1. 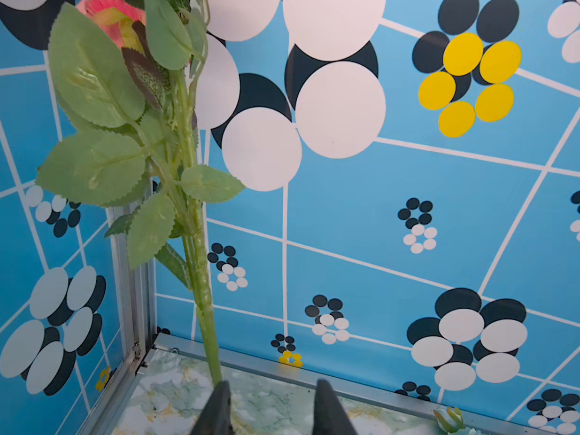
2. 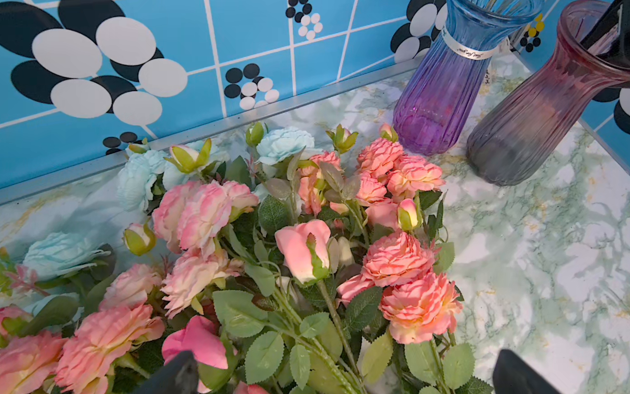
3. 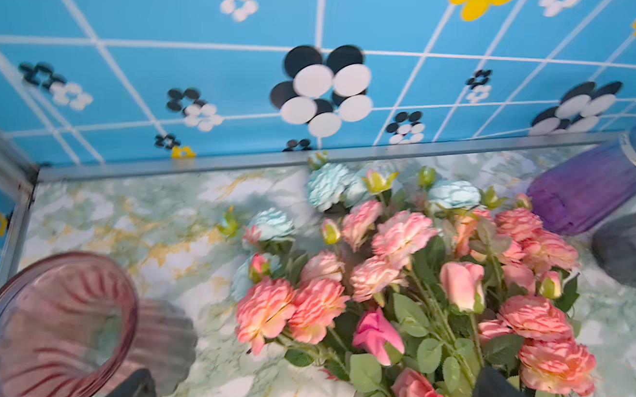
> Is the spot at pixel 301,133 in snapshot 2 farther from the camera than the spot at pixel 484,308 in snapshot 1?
no
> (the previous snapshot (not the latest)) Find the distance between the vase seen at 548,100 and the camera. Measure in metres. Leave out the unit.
0.328
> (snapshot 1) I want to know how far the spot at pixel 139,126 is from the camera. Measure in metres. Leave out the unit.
0.133
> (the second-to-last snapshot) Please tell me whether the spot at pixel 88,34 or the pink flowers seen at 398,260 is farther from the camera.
spot at pixel 88,34
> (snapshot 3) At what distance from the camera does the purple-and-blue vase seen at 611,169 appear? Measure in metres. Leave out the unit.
0.447
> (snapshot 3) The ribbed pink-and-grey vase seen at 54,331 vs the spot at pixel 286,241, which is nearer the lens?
ribbed pink-and-grey vase seen at 54,331
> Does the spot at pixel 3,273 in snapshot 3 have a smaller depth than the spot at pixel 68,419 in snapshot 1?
no
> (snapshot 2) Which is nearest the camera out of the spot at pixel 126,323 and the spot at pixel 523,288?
spot at pixel 126,323
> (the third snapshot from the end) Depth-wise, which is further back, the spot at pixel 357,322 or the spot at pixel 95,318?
spot at pixel 357,322
